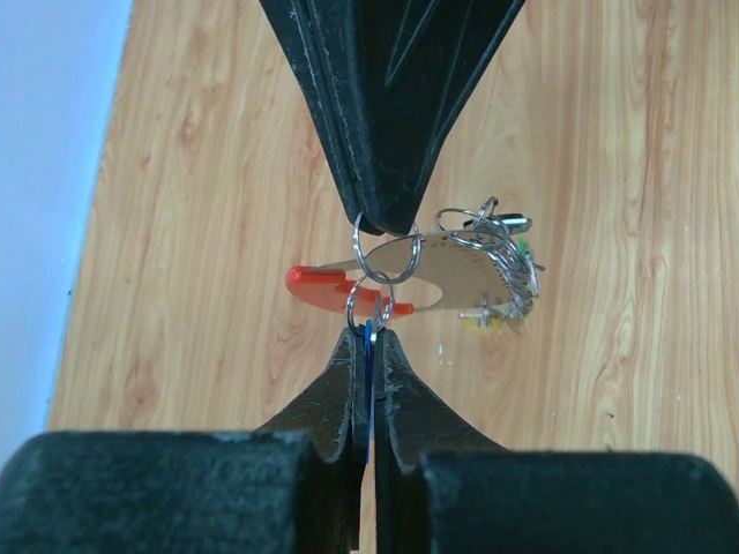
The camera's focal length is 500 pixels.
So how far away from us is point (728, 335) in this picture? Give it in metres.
0.328 metres
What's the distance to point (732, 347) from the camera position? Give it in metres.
0.325 metres
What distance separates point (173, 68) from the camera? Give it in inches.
24.6 inches
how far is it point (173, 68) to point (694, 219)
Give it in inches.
23.3 inches
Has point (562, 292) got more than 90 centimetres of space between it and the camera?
no
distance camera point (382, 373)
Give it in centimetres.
10.9 centimetres
